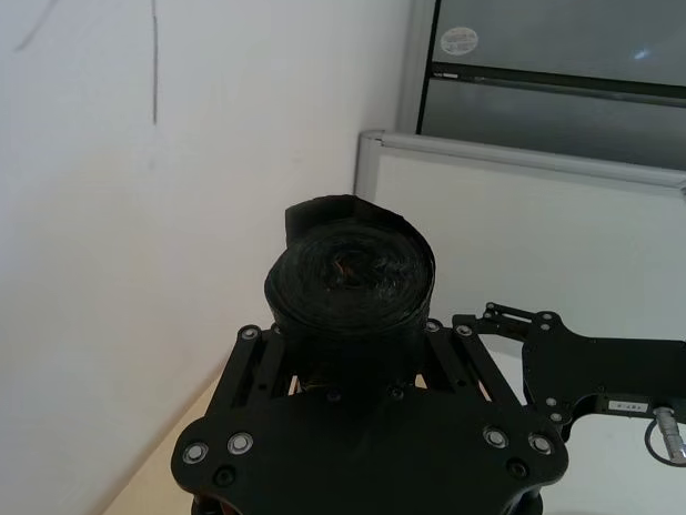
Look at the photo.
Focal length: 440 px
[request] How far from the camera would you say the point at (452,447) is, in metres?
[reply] It's 0.098 metres away.
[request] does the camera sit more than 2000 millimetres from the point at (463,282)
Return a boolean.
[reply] false
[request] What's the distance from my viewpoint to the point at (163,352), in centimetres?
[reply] About 30.6 centimetres.
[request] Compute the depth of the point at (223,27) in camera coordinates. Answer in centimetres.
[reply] Somewhere near 26.9 centimetres.
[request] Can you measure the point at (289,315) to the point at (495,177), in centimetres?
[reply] The distance is about 64.7 centimetres.
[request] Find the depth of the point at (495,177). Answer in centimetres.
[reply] It's about 69.3 centimetres away.
